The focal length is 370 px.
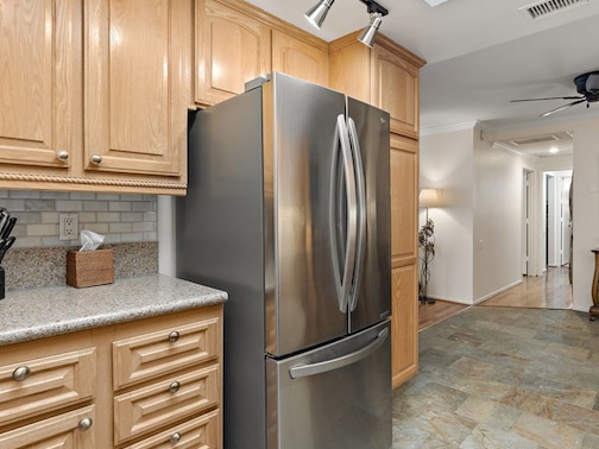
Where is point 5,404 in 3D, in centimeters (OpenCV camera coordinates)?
(-82, 50, 109)

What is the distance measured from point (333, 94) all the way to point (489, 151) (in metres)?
4.79

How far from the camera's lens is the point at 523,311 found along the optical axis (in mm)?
4752

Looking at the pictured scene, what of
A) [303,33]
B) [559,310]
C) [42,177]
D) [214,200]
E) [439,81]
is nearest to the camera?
[42,177]

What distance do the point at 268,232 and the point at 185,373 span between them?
0.62 meters

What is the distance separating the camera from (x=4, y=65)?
1.31 m

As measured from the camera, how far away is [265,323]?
146 cm

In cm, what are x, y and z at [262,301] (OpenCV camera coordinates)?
(-14, 30, 147)

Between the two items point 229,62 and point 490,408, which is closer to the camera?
point 229,62

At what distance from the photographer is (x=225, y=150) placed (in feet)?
5.37

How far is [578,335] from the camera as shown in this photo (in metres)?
3.81

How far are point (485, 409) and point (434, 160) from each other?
3.80 metres

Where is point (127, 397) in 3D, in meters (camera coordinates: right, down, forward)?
(-0.58, 0.59, 1.31)

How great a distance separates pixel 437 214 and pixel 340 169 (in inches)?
170

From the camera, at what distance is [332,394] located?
62.1 inches

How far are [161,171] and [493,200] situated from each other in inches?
210

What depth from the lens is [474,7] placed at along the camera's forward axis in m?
1.96

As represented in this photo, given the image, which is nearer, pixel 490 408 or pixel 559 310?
pixel 490 408

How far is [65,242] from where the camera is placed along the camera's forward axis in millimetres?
1753

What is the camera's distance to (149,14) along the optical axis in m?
1.62

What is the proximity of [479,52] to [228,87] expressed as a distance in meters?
2.17

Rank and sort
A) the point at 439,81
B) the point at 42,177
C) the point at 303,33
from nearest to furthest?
the point at 42,177
the point at 303,33
the point at 439,81

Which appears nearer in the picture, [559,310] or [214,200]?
[214,200]
